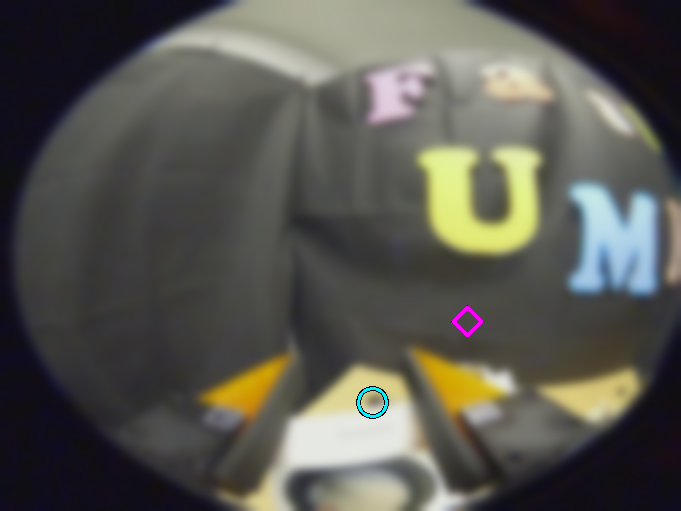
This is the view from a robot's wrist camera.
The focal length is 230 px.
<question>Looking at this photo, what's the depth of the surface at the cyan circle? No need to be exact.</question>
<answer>Approx. 516 millimetres.</answer>
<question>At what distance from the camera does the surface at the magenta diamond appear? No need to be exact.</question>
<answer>Approx. 535 millimetres.</answer>
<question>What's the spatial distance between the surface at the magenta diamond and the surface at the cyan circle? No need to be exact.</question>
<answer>Approx. 380 millimetres.</answer>
